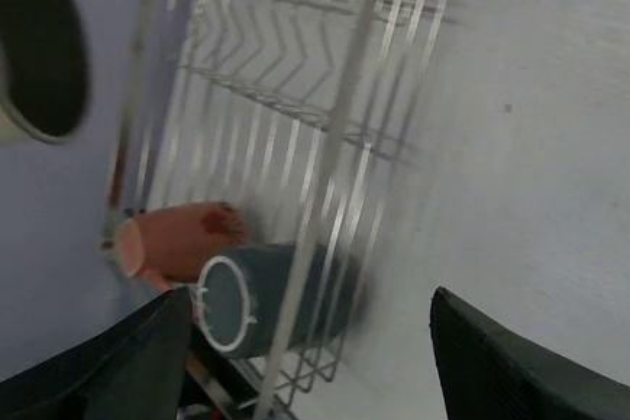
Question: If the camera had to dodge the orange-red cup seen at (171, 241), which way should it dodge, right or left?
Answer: Right.

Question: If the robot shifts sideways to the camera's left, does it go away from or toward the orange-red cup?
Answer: Toward.

